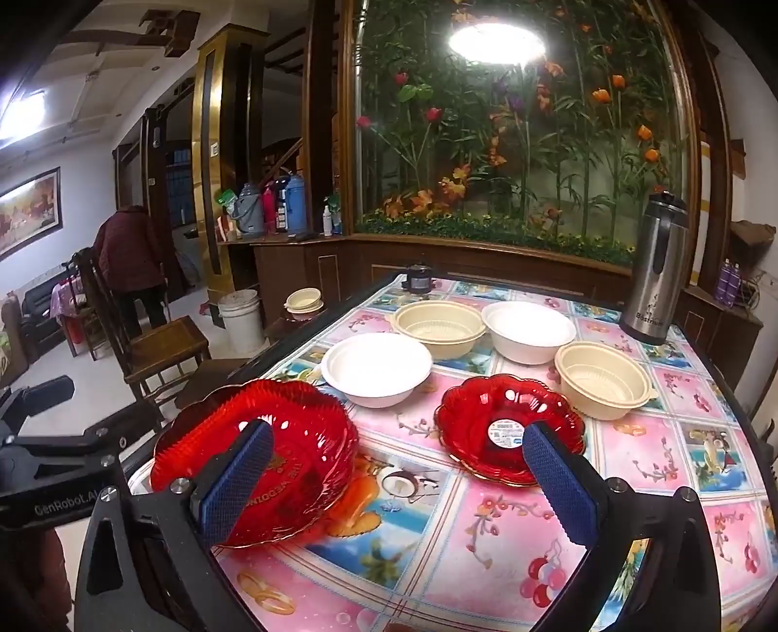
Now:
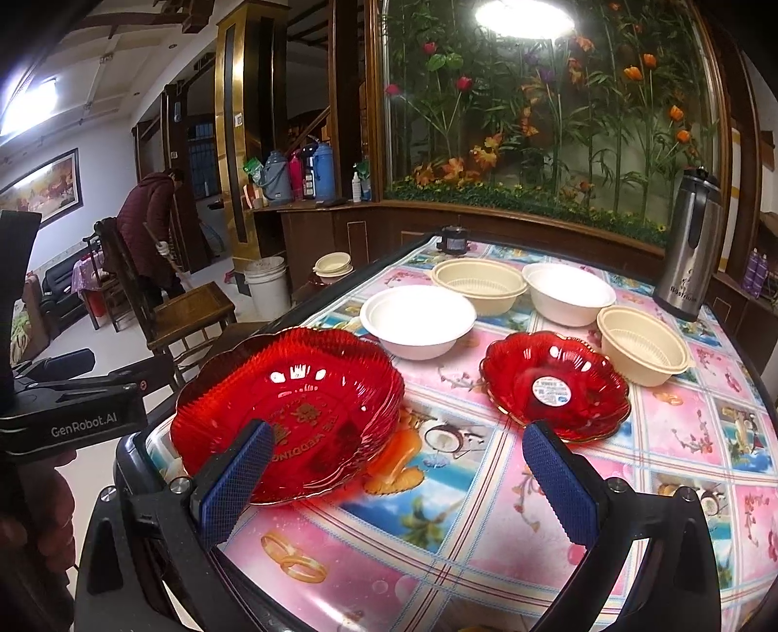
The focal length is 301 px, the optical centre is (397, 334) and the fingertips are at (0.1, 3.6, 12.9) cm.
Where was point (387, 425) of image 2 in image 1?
[345, 474]
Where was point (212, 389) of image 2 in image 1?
[186, 437]
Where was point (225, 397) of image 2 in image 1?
[198, 444]
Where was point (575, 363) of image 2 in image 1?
[531, 405]
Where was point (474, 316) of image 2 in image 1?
[431, 363]
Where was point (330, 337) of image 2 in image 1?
[292, 389]
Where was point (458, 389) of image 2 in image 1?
[415, 436]
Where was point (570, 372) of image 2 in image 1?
[526, 414]
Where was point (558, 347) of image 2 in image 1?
[514, 390]
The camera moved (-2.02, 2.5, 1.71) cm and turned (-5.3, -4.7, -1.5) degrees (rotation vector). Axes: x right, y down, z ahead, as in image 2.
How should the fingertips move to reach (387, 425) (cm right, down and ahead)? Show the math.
Match in image 1: (345, 474)
Lens distortion: too large to triangulate
Depth: about 20.9 cm
Right of the camera: about -0.7 cm
Down from the camera: about 6.5 cm
Offset = (right, down, depth) - fingertips = (-0.7, 6.5, 20.9) - (0.1, 3.6, 12.9) = (-0.8, 2.9, 8.0) cm
Between the fingers? no
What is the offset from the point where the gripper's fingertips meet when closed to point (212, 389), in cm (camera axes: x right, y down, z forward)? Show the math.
Match in image 1: (186, 437)
Lens distortion: too large to triangulate
Depth: about 25.4 cm
Right of the camera: about -18.3 cm
Down from the camera: about 5.4 cm
Offset = (right, down, depth) - fingertips = (-18.3, 5.4, 25.4) - (0.1, 3.6, 12.9) = (-18.4, 1.8, 12.5) cm
Between the fingers? no
